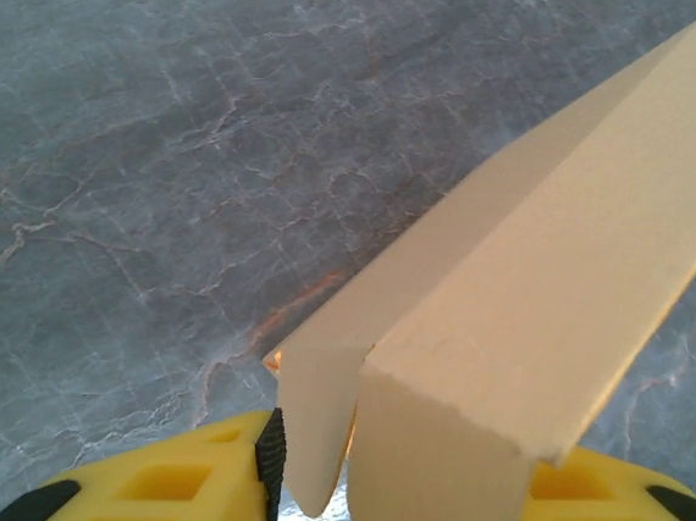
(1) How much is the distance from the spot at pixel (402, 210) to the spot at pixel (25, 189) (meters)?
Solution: 0.169 metres
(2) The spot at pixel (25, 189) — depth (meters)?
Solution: 0.196 metres
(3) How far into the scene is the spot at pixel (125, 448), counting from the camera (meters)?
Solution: 0.195 metres
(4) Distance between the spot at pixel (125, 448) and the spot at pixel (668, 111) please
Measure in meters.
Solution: 0.212 metres
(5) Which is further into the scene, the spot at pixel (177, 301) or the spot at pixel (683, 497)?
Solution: The spot at pixel (177, 301)
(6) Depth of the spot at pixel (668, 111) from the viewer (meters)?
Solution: 0.086 metres
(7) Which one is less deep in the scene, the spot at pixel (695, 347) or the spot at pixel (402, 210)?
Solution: The spot at pixel (402, 210)
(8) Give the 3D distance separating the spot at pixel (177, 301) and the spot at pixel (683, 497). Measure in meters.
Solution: 0.190 metres
